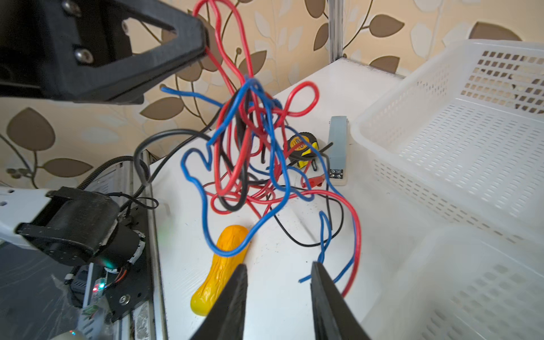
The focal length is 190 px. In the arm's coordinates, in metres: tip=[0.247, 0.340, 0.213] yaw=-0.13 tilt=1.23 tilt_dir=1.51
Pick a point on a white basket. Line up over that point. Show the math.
White basket: pixel (452, 133)
Spot straight below the gripper: (308, 325)
Gap right in the picture ~ 0.307 m
Gap up in the picture ~ 0.262 m
Picture right, in the arm's axes = (cos(yaw), sin(yaw)) = (cos(-0.13), sin(-0.13)) = (0.992, -0.130)
Picture up, in the arm's axes = (-sin(yaw), cos(yaw)) = (0.130, 0.992)
Move = gap right * picture right + gap up * picture up = 0.307 * (0.992, -0.130) + 0.262 * (0.130, 0.992) = (0.339, 0.220) m
Goal = tip + move = (0.247, 0.340) + (0.339, 0.220) = (0.586, 0.560) m
Length of the move = sqrt(0.339**2 + 0.220**2) = 0.404 m
Lined up before moving (within 0.02 m)? 0.404 >= 0.02, so no
